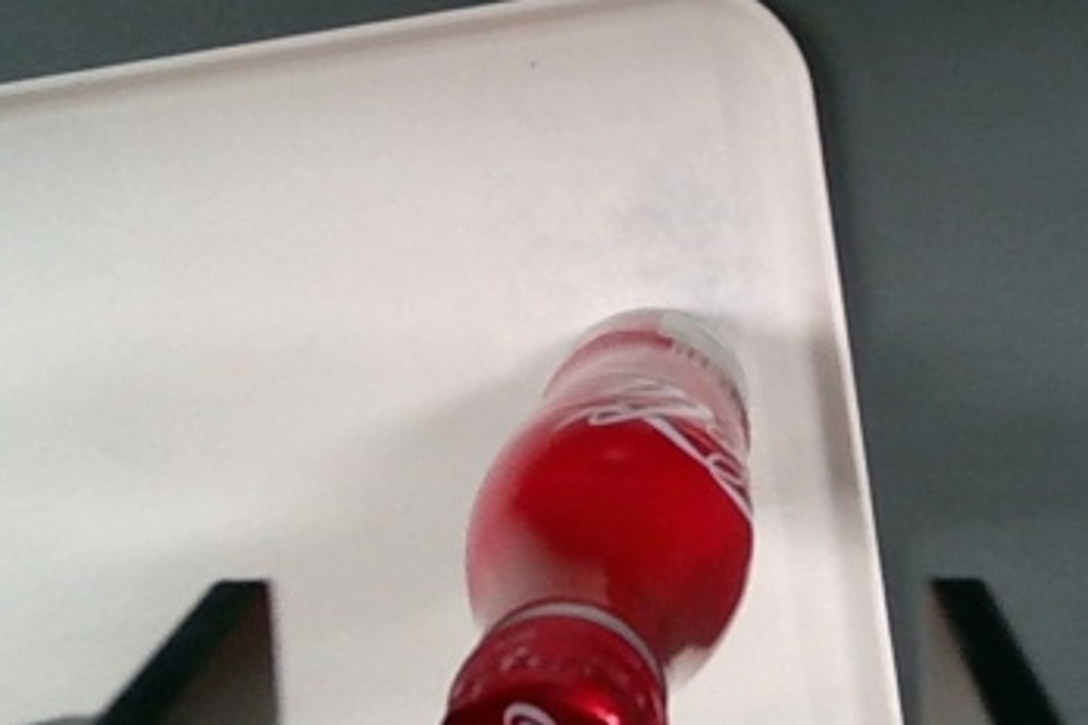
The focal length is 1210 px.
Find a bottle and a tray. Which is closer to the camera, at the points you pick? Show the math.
Bottle: at (608, 532), depth ≈ 18.4 cm
Tray: at (26, 360), depth ≈ 32.7 cm
Depths: 18.4 < 32.7
Closer: bottle
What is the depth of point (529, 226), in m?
0.320
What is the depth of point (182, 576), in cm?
33.0
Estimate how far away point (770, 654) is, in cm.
32.6
